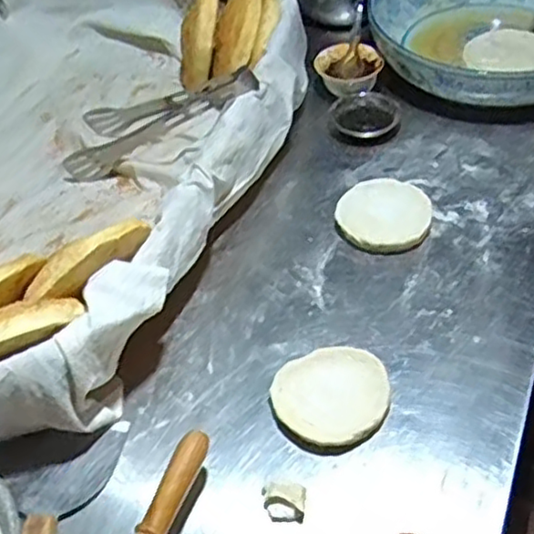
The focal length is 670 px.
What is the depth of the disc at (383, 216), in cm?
78.5
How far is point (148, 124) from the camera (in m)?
0.806
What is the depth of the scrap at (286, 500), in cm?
58.4
